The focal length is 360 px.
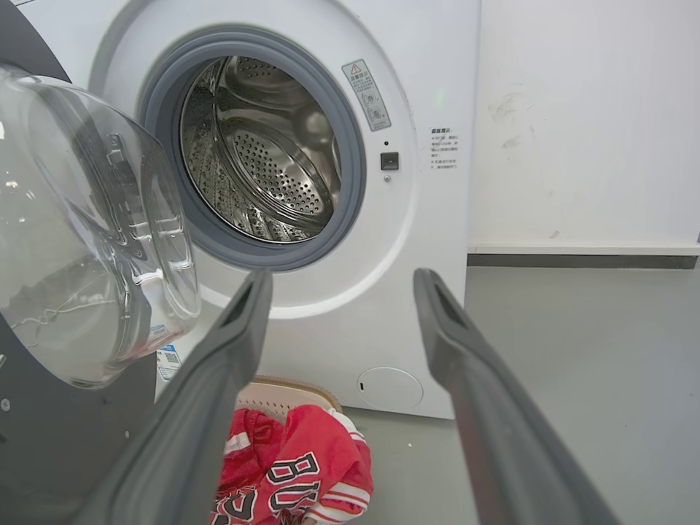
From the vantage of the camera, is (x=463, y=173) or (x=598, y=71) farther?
(x=598, y=71)

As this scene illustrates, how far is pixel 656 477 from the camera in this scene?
55.0cm

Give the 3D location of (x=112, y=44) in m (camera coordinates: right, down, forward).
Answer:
(-0.313, -0.287, 0.450)

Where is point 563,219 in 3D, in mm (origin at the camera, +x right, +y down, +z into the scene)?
(599, -120, 1029)

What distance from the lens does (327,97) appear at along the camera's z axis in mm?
432

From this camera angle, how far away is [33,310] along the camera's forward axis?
22.8 cm

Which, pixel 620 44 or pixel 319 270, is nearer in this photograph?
pixel 319 270

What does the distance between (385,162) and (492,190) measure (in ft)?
2.24

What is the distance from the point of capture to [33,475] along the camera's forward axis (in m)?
0.21

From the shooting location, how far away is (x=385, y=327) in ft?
1.85

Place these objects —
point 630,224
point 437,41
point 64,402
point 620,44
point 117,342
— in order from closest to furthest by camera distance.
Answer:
point 64,402 < point 117,342 < point 437,41 < point 620,44 < point 630,224

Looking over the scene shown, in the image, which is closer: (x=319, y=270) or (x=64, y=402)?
(x=64, y=402)

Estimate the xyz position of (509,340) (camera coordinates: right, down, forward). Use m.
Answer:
(0.369, 0.183, 0.851)

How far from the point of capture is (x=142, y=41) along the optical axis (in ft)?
1.47

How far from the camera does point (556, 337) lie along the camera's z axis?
844 millimetres

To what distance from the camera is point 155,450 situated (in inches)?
2.32

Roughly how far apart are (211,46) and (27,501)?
0.47 m

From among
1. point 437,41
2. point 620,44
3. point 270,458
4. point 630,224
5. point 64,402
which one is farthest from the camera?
point 630,224

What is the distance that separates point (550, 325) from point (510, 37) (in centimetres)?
69.3

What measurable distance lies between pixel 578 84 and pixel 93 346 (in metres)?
1.08

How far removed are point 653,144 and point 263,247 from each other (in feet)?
3.22

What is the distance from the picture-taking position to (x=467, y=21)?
0.35 metres

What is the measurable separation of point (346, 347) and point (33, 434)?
434mm
